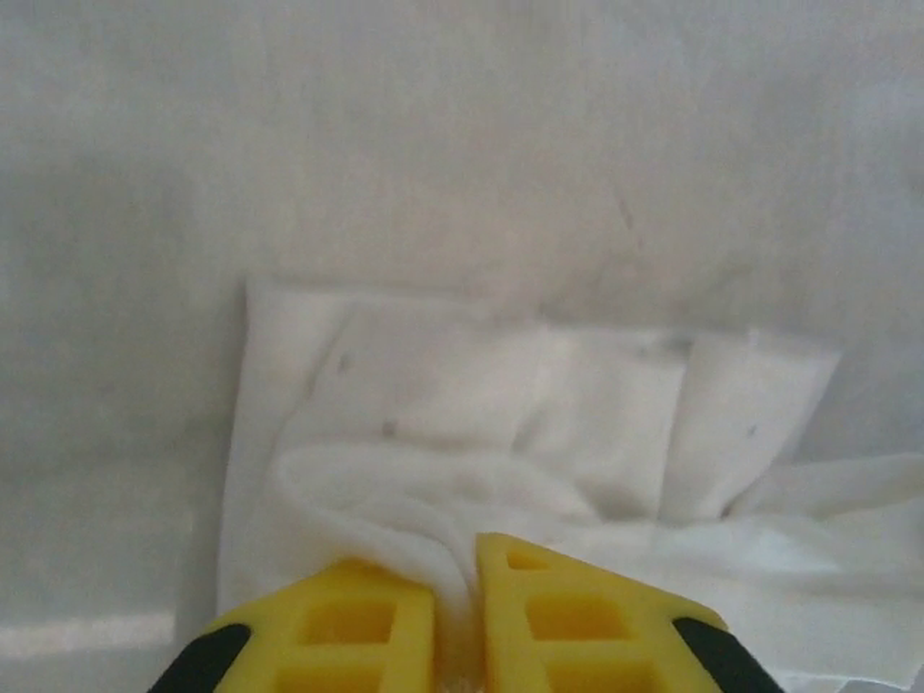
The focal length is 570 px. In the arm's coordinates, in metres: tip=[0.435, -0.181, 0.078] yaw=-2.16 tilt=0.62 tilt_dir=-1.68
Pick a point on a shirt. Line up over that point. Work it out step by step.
Shirt: pixel (468, 416)
Where the gripper would land: (358, 476)
Error right in the picture ~ 0.034 m
Error up in the picture ~ 0.007 m
Picture right, in the arm's axes = (cos(yaw), sin(yaw)) = (cos(-2.16), sin(-2.16)) = (-0.556, -0.831)
Picture up, in the arm's axes = (-sin(yaw), cos(yaw)) = (0.831, -0.556)
Move = error right * picture right + error up * picture up = 0.034 * (-0.556, -0.831) + 0.007 * (0.831, -0.556) = (-0.013, -0.032) m
Target = tip + move = (0.435, -0.181) + (-0.013, -0.032) = (0.422, -0.213) m
Length of the move = sqrt((-0.013)**2 + (-0.032)**2) = 0.035 m
Lined up before moving (within 0.02 m)? 0.035 >= 0.02, so no
